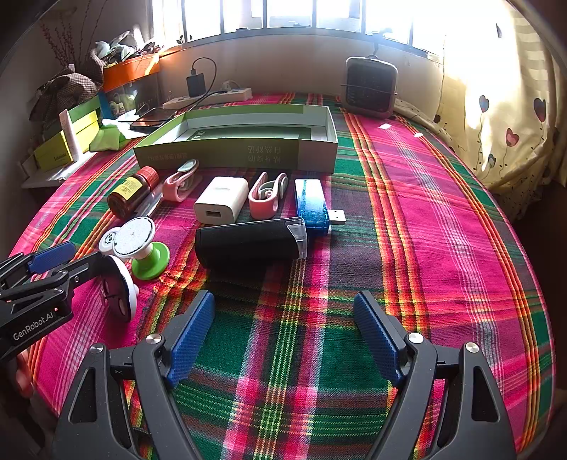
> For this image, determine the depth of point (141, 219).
Around 12.7 centimeters.
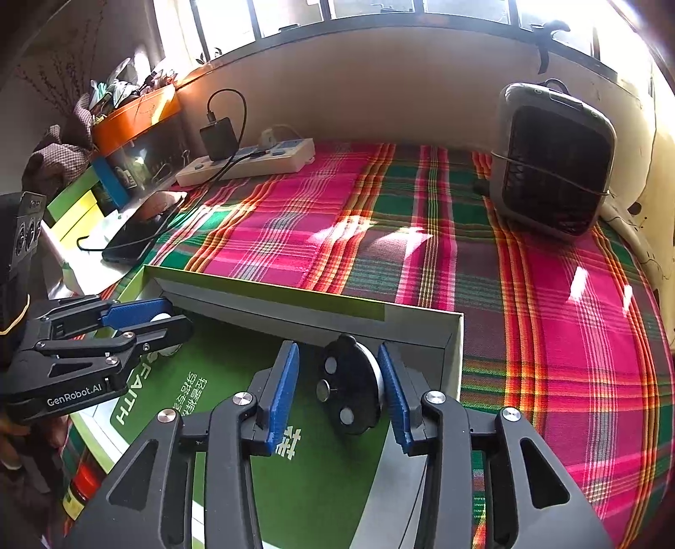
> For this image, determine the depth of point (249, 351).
Around 15.4 centimeters.
